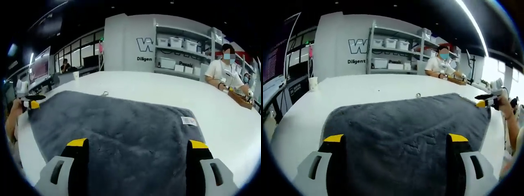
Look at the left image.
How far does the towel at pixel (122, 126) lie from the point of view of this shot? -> approx. 20.2 cm
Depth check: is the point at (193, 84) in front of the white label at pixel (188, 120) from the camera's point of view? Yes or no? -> no
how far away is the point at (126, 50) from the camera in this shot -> approx. 234.7 cm
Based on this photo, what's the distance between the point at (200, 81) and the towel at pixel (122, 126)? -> approx. 143.7 cm
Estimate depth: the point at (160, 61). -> approx. 196.7 cm
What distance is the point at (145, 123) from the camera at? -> approx. 21.4 cm
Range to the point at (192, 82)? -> approx. 71.5 cm
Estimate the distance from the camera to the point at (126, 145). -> approx. 15.3 cm
